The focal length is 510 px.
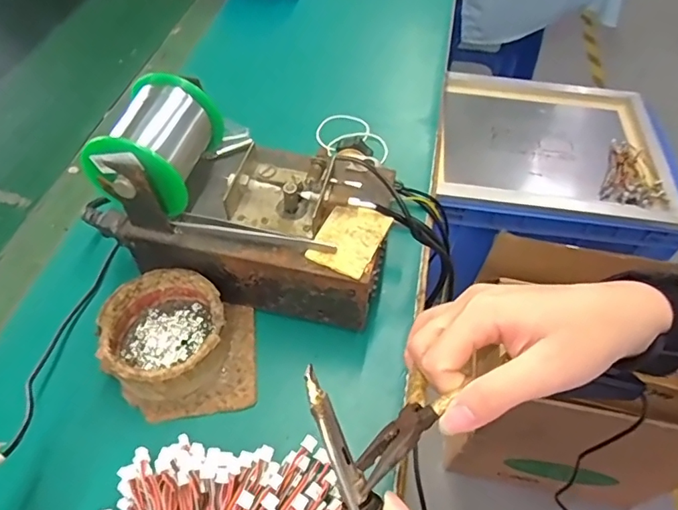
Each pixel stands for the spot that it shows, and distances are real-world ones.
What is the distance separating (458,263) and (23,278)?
860 millimetres

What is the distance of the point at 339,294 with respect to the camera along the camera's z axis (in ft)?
1.154

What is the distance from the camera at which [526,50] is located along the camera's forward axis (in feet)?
4.806

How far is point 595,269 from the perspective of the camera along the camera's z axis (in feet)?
2.973

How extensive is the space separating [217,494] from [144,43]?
1.785 ft

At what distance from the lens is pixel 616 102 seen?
1.209 m

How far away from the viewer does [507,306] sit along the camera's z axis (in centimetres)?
25.5

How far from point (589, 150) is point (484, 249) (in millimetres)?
341

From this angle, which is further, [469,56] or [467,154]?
[469,56]

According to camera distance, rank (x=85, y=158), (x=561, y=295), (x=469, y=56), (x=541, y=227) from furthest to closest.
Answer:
(x=469, y=56), (x=541, y=227), (x=85, y=158), (x=561, y=295)

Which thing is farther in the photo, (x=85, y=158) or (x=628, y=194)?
(x=628, y=194)

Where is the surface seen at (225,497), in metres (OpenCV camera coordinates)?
(-0.066, 0.140, 0.292)

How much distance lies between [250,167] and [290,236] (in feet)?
0.237

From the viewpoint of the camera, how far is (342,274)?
335mm

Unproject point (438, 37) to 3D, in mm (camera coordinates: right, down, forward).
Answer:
(130, -285, 663)

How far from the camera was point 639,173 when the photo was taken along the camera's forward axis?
1.058 meters

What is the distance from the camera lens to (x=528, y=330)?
24.7 cm

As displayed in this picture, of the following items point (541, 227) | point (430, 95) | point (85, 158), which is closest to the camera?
point (85, 158)

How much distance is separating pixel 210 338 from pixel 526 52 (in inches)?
57.08

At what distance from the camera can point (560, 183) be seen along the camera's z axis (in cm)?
106.9

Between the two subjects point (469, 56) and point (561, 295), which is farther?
point (469, 56)

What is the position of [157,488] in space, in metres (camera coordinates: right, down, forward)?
(-0.109, 0.140, 0.303)

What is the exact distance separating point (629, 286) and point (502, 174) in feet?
2.757
